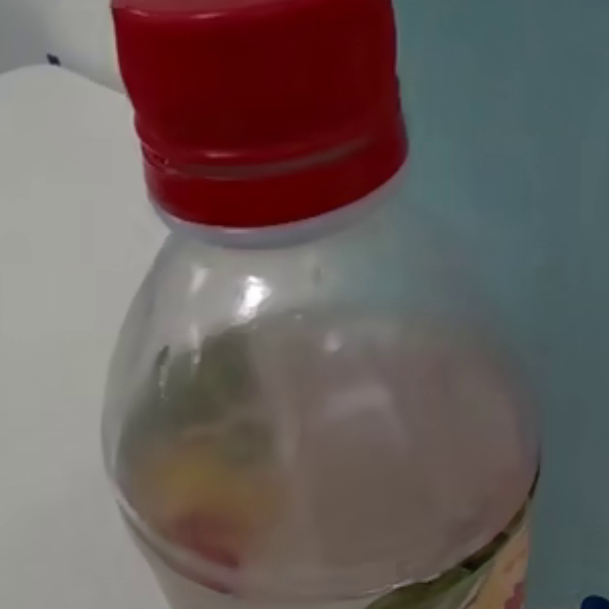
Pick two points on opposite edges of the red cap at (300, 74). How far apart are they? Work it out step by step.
Actual size ≈ 2.8 cm
Edge pixels: (133, 100), (393, 60)
Size in the image = sqrt((393 - 133)^2 + (100 - 60)^2) = 263 px
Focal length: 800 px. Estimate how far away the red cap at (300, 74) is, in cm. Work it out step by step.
Distance from the camera = focal length * actual size / size in the image = 800 * 2.8 / 263 = 8.5 cm
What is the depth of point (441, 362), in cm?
10.1
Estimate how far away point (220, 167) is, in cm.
8.4
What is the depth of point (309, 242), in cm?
9.2
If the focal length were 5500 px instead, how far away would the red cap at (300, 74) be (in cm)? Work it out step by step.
Distance from the camera = focal length * actual size / size in the image = 5500 * 2.8 / 263 = 58.6 cm
